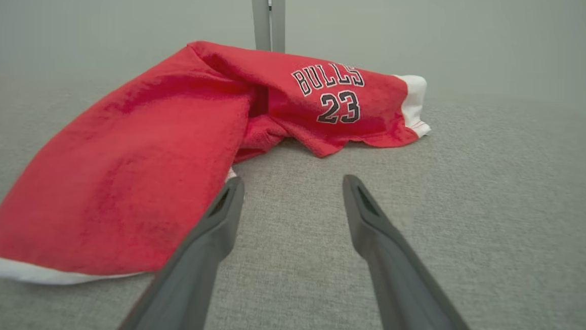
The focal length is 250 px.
(1) What's the z-distance of point 385,306 from the camera, in centimetres? Round it.
Solution: 7
(2) How far from the camera would you say point 248,324 is, in centimetres? Round it.
Solution: 13
(3) Report the depth value at point 234,222. (in centimetres) Round it.
Solution: 9
(4) Say the depth of point 520,49. (in centimetres) Round it.
Solution: 54
(5) Does point 92,250 appear deeper in the image than point 75,23? Answer yes or no.
Solution: no
(6) Determine the distance from point 446,45 to point 520,49. (in centimetres) Round it.
Solution: 16
(7) Find the distance between point 446,45 and the camera. (in centimetres) Round it.
Solution: 56
